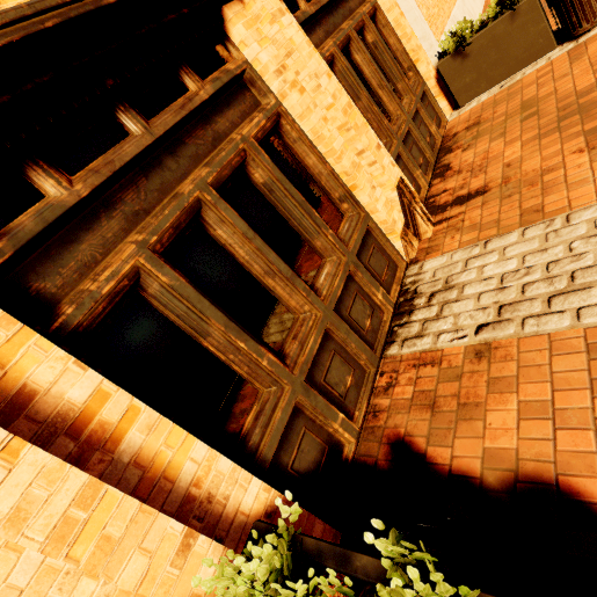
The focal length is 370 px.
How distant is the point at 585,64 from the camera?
15.2 ft

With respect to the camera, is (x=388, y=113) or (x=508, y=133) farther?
(x=388, y=113)

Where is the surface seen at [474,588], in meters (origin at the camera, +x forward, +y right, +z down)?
(1.19, 0.56, 0.92)

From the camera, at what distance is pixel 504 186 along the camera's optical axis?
4084 millimetres

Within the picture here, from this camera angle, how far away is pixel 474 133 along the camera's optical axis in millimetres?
5450

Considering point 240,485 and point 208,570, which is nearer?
point 208,570

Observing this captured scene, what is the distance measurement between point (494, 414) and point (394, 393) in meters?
0.85

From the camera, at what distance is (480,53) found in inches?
226

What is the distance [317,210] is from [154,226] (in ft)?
6.06

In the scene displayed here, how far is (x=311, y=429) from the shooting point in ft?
9.57

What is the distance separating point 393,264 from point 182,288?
2.71m

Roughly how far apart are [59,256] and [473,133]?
18.6 ft

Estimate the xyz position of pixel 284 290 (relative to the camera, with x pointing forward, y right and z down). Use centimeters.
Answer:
(308, -12, -7)

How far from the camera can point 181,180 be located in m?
2.67

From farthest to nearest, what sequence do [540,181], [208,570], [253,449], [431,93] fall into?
[431,93], [540,181], [253,449], [208,570]

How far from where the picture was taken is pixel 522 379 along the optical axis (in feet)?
8.16

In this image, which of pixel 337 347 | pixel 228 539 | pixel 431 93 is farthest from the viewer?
pixel 431 93

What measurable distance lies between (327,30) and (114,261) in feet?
14.1

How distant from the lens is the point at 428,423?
2.75 meters

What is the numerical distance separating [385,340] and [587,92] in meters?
3.73

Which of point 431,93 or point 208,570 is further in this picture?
point 431,93

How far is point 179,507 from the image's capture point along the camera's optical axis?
6.41ft

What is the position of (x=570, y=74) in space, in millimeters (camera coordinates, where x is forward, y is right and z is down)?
(4733, 3507, -2885)
